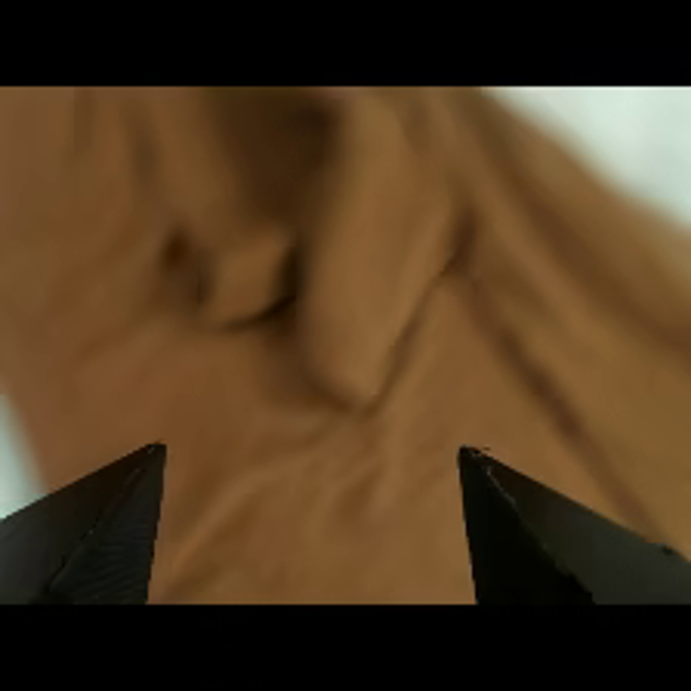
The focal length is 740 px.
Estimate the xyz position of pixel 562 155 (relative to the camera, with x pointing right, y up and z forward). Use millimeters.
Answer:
(116, 98, 358)

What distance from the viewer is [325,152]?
0.977ft

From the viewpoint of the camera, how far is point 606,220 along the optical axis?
1.212 feet

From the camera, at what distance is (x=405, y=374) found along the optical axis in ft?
1.119

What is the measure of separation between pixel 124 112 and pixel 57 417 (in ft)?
0.368

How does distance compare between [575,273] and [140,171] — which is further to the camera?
[575,273]

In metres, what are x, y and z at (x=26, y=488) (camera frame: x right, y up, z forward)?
(-0.107, -0.048, 0.267)

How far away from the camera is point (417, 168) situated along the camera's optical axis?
0.326 meters

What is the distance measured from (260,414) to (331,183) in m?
0.099

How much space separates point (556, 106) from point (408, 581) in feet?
0.789

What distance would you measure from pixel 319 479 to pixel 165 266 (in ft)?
0.377

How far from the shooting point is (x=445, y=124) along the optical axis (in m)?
0.327

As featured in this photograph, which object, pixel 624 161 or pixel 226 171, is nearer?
pixel 226 171

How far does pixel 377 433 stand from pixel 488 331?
0.250 feet

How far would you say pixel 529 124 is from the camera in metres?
0.346

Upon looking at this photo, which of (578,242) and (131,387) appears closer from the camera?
(131,387)

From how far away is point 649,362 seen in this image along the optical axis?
15.82 inches

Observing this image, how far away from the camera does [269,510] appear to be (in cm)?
31.8

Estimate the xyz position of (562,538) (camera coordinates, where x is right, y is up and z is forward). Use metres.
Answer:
(0.028, -0.021, 0.085)

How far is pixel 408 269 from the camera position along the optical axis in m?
0.323
